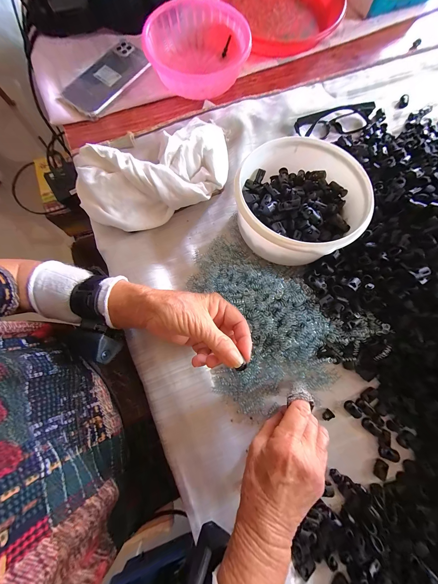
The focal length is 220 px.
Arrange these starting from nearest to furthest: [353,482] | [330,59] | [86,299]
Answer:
[86,299]
[353,482]
[330,59]

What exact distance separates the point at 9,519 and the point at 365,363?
36.7 centimetres

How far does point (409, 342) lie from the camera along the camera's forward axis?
10.12 inches

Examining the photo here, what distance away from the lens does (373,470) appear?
0.27 m

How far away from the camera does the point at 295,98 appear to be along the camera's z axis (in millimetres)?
379

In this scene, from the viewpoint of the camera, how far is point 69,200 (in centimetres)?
65.3

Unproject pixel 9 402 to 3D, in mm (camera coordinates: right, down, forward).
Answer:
(-187, 98, 193)

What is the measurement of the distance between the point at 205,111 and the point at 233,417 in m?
0.50

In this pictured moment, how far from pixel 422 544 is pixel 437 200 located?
1.262 ft

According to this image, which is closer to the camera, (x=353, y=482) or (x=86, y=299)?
(x=86, y=299)

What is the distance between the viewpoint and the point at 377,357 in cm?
27.6

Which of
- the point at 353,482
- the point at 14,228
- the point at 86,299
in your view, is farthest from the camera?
the point at 14,228

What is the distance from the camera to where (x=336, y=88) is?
404 millimetres

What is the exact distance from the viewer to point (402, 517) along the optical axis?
244 millimetres

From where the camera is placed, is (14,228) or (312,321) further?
(14,228)

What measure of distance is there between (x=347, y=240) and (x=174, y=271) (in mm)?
225

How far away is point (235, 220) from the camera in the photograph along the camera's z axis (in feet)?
1.09

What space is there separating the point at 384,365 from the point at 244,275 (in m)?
0.21

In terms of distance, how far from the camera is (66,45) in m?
0.48

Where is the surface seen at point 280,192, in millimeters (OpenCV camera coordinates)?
(82, -133, 289)

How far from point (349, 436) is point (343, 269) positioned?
21.5 centimetres

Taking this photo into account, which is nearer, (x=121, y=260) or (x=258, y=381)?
(x=258, y=381)

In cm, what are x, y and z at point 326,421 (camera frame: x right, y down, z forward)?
(13.9, 16.6, 27.9)
